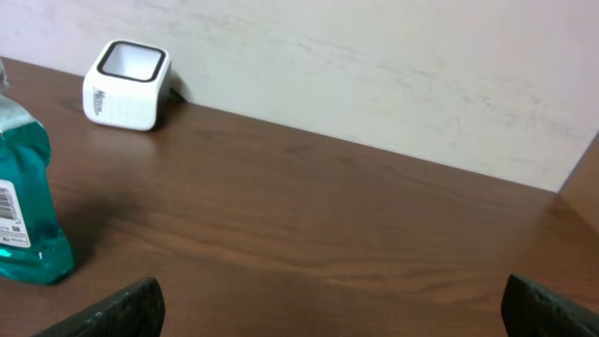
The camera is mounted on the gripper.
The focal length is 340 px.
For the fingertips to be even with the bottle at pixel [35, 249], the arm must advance 4.4 in.
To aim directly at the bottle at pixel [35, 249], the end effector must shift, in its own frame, down.
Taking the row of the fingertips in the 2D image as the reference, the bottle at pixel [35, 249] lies above it.
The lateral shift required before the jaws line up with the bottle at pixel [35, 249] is 7.7 in left.
